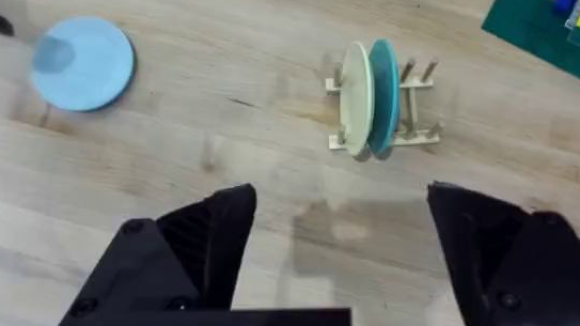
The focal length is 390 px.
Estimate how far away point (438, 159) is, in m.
0.457
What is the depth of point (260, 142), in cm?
45.3
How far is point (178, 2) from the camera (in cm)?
47.5
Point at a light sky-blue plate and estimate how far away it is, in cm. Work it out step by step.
Pixel: (83, 57)
Edge pixels: (32, 64), (134, 64)
Span in pixels = 134 - 32 = 102 px
Physical span: about 11.7 cm
Depth = focal length * physical span / span in pixels = 390 * 11.7 / 102 = 44.7 cm
